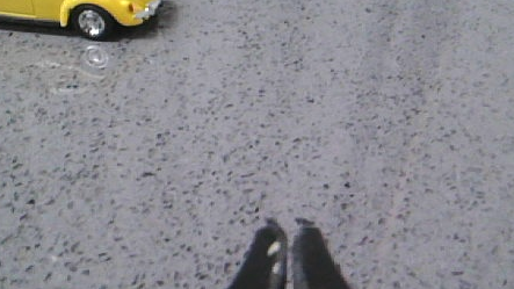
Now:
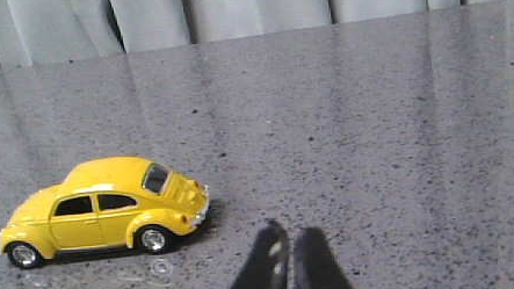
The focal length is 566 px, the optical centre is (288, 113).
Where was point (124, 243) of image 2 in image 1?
[57, 19]
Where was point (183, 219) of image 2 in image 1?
[130, 9]
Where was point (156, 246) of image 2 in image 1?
[93, 31]
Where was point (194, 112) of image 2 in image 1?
out of view
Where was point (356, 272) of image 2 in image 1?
[310, 99]
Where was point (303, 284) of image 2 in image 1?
on the gripper
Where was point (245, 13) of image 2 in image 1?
out of view
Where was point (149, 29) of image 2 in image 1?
out of view
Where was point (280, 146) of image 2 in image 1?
out of view
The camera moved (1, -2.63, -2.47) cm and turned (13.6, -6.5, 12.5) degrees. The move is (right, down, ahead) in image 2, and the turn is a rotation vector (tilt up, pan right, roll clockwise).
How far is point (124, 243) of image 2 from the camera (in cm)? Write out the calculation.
In image 1: (57, 19)
Lens distortion: small
With the camera's turn undone = (57, 19) rotated by (-13.6, 6.5, -12.5) degrees = (129, 198)
Disparity in y = 198 - 243 = -45 px
Pixels from centre = 198 - 113 = 85 px
Depth = (focal length * move down - pixels from centre * move ahead) / disparity = (566 * (-2.63) - 85 * (-2.47)) / (-45) = (-1488.58 - (-209.95)) / (-45) = -1278.63 / (-45) = 28.4 cm
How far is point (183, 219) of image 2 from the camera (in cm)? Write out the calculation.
In image 1: (130, 9)
Lens distortion: small
With the camera's turn undone = (130, 9) rotated by (-13.6, 6.5, -12.5) degrees = (195, 173)
Disparity in y = 173 - 219 = -46 px
Pixels from centre = 173 - 113 = 60 px
Depth = (focal length * move down - pixels from centre * move ahead) / disparity = (566 * (-2.63) - 60 * (-2.47)) / (-46) = (-1488.58 - (-148.2)) / (-46) = -1340.38 / (-46) = 29.1 cm
